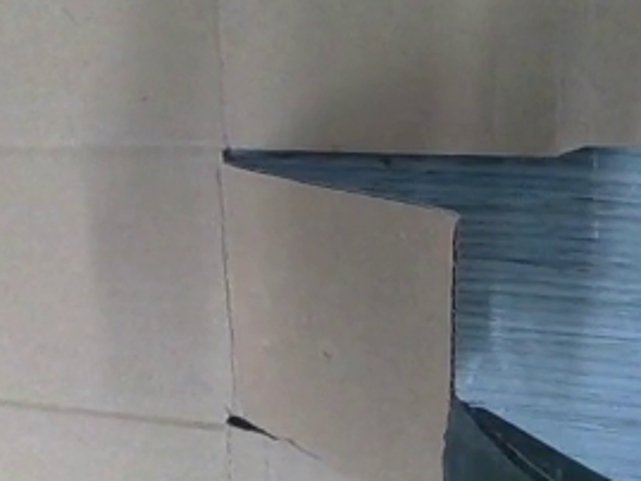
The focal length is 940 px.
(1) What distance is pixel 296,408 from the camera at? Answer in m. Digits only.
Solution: 0.192
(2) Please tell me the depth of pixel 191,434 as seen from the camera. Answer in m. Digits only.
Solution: 0.207
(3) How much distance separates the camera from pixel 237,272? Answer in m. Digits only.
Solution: 0.191
